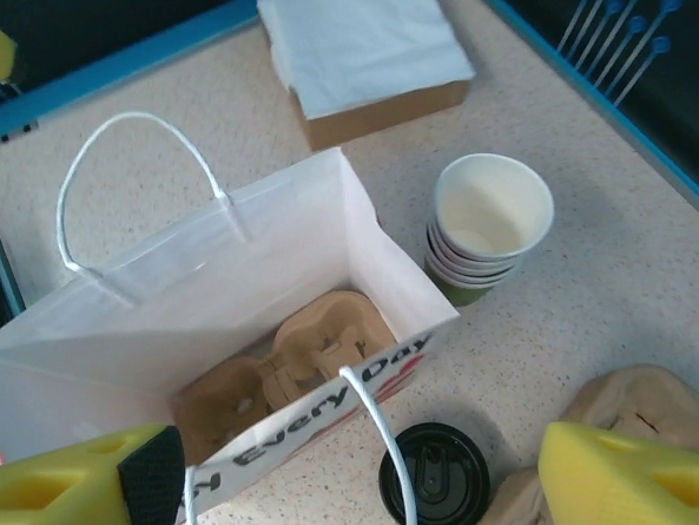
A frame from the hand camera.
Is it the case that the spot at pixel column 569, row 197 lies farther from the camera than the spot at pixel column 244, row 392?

Yes

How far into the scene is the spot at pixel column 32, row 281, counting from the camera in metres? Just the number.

0.51

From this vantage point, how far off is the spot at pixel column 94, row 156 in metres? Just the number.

0.58

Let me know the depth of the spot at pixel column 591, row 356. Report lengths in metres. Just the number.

0.47

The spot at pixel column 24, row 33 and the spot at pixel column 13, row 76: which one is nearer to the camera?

spot at pixel column 13, row 76

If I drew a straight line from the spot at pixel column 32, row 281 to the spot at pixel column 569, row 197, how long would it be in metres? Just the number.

0.62

